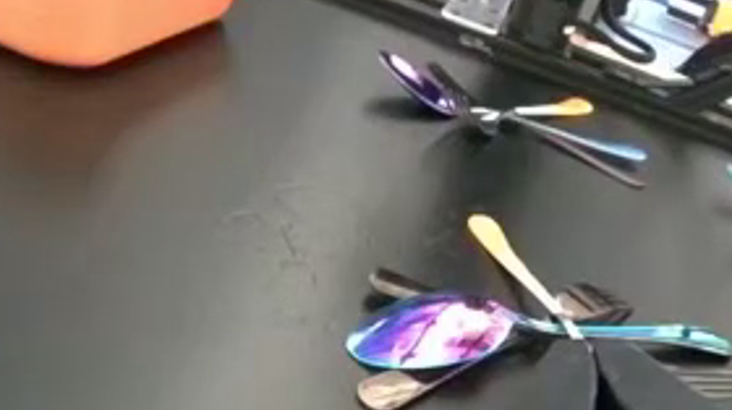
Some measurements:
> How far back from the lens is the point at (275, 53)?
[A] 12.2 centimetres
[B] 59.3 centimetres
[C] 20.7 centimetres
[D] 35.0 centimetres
B
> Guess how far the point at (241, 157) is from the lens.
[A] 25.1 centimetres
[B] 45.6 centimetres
B
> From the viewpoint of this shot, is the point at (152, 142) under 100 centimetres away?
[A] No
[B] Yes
B
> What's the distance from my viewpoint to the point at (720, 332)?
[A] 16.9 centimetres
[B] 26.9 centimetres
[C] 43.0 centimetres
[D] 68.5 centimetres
C
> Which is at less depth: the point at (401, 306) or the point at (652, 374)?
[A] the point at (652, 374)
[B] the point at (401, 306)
A
